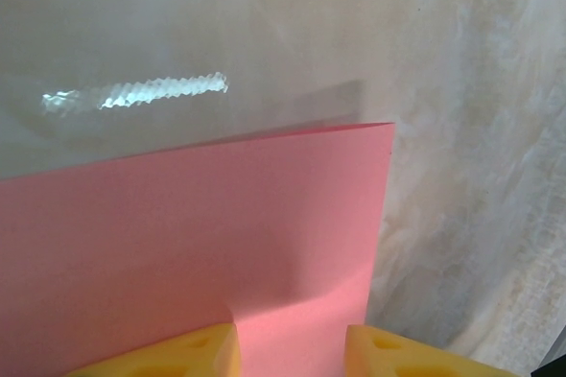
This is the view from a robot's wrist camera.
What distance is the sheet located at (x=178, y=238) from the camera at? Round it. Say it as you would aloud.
Three inches
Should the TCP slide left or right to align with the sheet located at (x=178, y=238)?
Left
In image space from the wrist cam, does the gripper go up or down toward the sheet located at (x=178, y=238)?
Up
